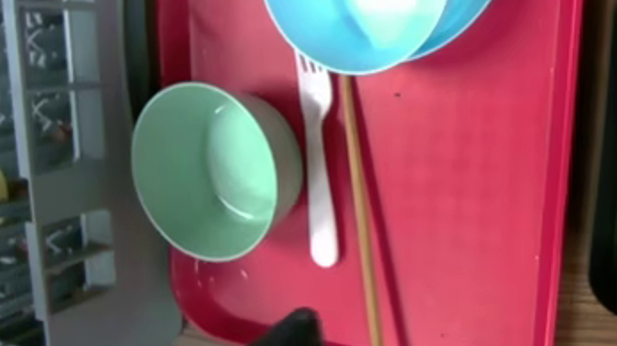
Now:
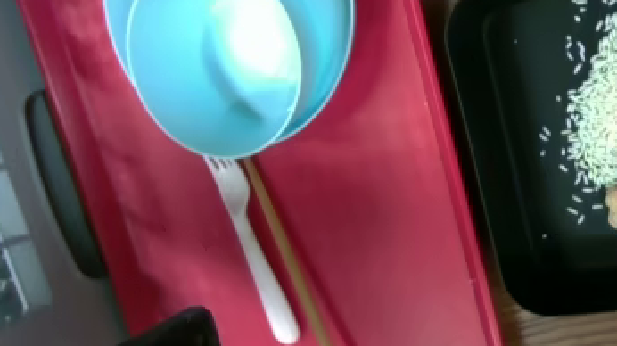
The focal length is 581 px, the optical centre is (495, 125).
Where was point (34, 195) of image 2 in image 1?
[114, 45]
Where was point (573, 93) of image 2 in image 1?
out of view
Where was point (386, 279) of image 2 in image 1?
[450, 232]
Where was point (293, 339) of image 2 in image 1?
[329, 263]
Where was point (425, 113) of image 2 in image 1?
[547, 78]
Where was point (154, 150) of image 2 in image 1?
[245, 35]
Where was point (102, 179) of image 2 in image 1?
[181, 48]
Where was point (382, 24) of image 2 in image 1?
out of view
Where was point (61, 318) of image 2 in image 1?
[107, 176]
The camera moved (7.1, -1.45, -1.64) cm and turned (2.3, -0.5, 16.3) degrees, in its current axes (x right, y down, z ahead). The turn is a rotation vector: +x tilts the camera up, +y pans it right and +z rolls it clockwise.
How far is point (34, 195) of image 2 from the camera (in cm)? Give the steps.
Same point in image 1: (114, 45)
Lens distortion: too large to triangulate
Depth by eye ≈ 40.9 cm
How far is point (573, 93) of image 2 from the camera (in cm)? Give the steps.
Same point in image 1: out of view, so can't triangulate
Depth by eye ≈ 33.5 cm
